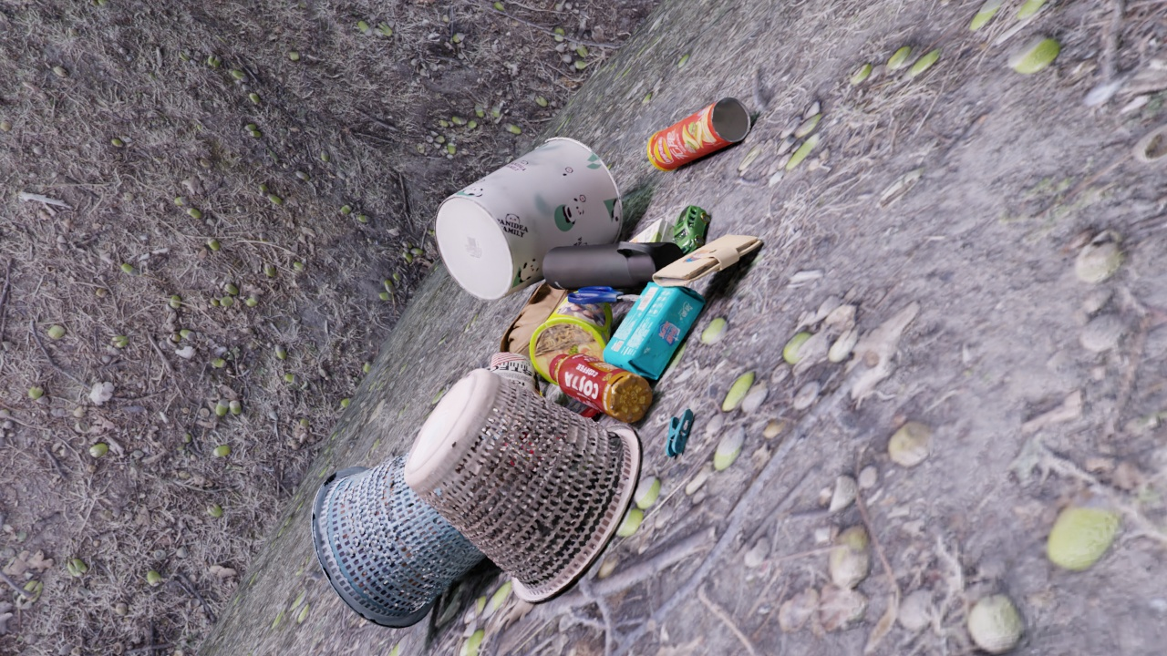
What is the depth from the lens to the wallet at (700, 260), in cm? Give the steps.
Edges: (658, 285), (755, 236)
Real size across the line of sight ≈ 12.9 cm
Size in pixels = sqrt((755 - 658)^2 + (285 - 236)^2) = 109 px
Focal length ≈ 840 px
Depth = focal length * real size / size in pixels = 840 * 12.9 / 109 = 99.4 cm
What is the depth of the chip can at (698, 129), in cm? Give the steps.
Edges: (649, 161), (748, 112)
Real size across the line of sight ≈ 18.0 cm
Size in pixels = sqrt((748 - 649)^2 + (161 - 112)^2) = 110 px
Depth = focal length * real size / size in pixels = 840 * 18.0 / 110 = 137.5 cm
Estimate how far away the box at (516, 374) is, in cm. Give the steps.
Edges: (488, 366), (540, 395)
Real size across the line of sight ≈ 8.2 cm
Size in pixels = sqrt((540 - 488)^2 + (395 - 366)^2) = 60 px
Depth = focal length * real size / size in pixels = 840 * 8.2 / 60 = 114.8 cm
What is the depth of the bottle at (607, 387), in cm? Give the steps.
Edges: (550, 362), (650, 406)
Real size across the line of sight ≈ 13.3 cm
Size in pixels = sqrt((650 - 550)^2 + (406 - 362)^2) = 109 px
Depth = focal length * real size / size in pixels = 840 * 13.3 / 109 = 102.5 cm
